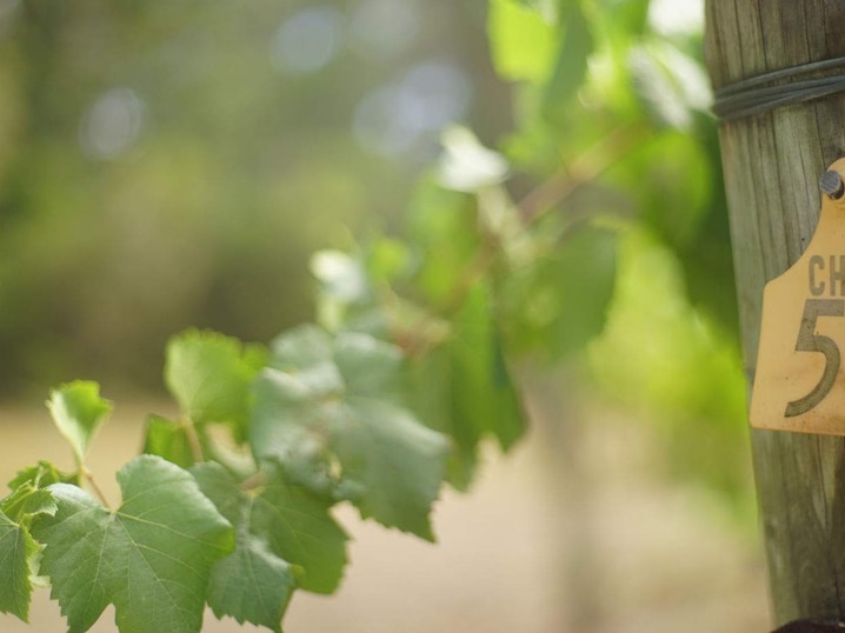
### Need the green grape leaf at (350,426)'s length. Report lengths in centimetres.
9.3 cm

